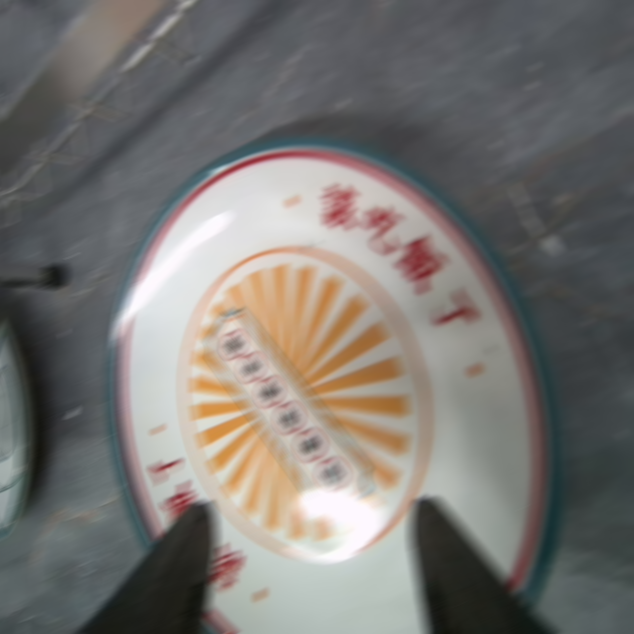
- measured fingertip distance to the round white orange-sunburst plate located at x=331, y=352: 6.1 cm
